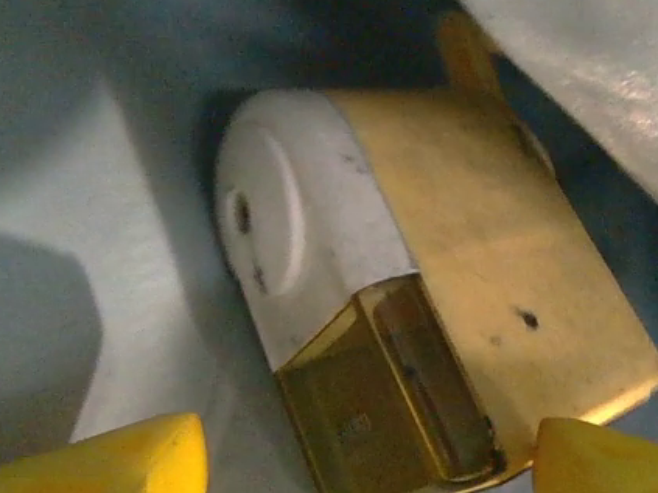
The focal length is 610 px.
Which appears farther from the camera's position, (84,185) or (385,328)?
(84,185)

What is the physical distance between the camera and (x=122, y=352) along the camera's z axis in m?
0.11

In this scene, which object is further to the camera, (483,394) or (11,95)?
(11,95)

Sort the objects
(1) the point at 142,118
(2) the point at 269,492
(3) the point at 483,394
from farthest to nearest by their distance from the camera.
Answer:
(1) the point at 142,118, (2) the point at 269,492, (3) the point at 483,394

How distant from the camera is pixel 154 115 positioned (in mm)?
135

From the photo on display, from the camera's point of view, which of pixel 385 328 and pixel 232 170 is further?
pixel 232 170

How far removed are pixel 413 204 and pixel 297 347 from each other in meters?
0.03

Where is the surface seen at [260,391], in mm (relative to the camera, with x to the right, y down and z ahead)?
(-13, 27, 118)

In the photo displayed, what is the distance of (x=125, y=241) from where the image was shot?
0.12m

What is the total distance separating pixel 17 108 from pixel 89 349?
2.02 inches

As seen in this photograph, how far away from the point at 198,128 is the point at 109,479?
85mm

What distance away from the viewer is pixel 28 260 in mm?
111

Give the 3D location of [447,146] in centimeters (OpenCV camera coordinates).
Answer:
(2.2, -1.8, 11.1)

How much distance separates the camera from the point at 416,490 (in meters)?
0.09

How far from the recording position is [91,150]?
0.12m

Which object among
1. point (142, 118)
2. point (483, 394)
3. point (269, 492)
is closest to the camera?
point (483, 394)

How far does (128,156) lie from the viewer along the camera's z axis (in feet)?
0.42

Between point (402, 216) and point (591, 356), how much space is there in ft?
0.13

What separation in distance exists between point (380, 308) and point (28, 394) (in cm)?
5.9

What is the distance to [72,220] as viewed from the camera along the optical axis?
0.384 ft

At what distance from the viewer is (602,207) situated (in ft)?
0.61

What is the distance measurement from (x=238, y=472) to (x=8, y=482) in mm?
45

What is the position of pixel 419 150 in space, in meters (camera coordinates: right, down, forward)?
(0.016, -0.017, 0.107)
